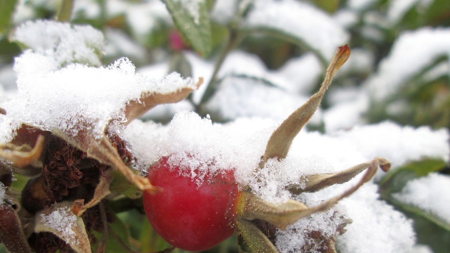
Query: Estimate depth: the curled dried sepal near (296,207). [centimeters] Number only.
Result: 8.0
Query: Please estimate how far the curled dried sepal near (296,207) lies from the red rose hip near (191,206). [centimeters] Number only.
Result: 1.7
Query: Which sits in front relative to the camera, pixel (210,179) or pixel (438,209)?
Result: pixel (210,179)
